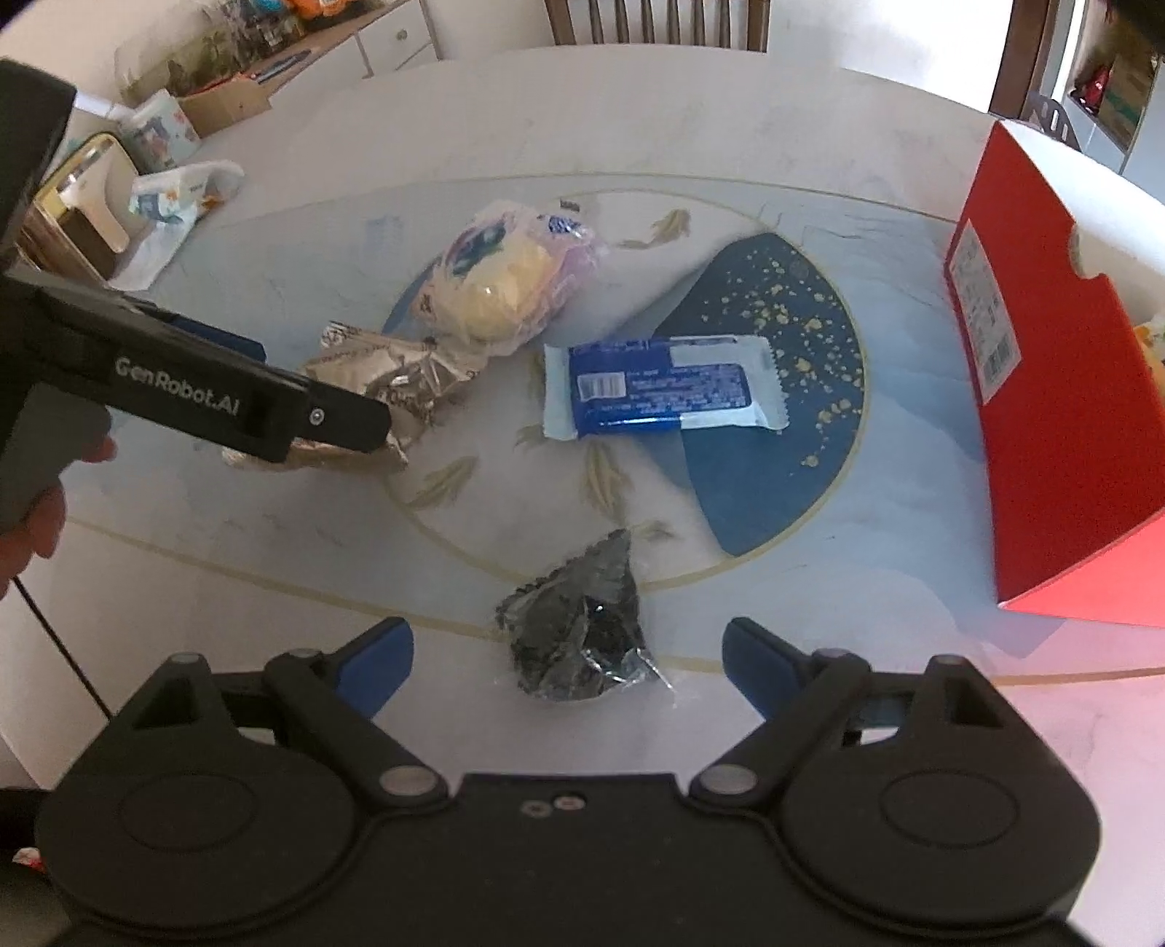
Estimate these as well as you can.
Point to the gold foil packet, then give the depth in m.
(393,379), 0.207 m
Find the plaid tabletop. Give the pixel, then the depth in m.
I can't see the plaid tabletop here.
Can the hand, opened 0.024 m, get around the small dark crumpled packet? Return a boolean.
False
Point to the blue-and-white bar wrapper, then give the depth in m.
(662,385), 0.215 m
